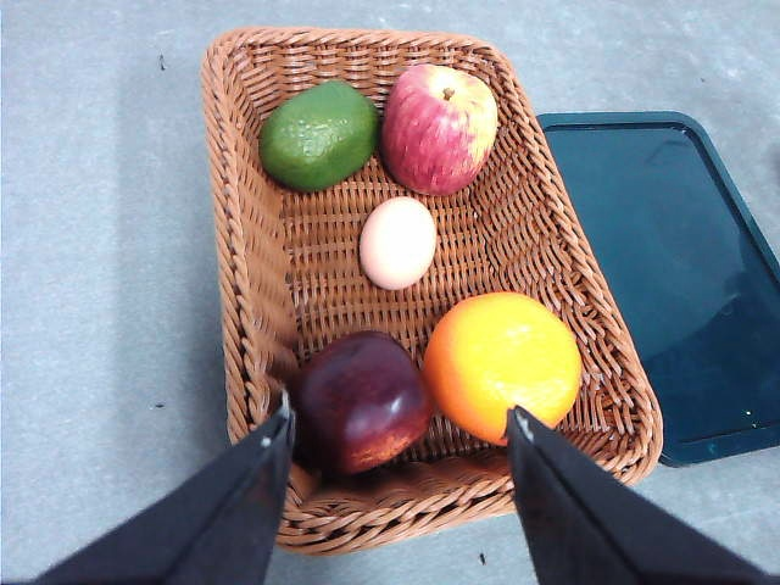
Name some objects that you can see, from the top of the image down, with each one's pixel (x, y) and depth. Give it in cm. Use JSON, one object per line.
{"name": "red apple", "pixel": [440, 122], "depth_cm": 31.5}
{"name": "green avocado", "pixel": [323, 134], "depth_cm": 31.4}
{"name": "egg", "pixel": [397, 240], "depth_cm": 30.6}
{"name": "dark blue tray", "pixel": [689, 269], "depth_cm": 39.5}
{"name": "brown wicker basket", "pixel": [291, 283], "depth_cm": 32.1}
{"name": "orange fruit", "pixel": [491, 354], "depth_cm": 25.9}
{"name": "red apple", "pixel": [361, 400], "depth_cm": 23.6}

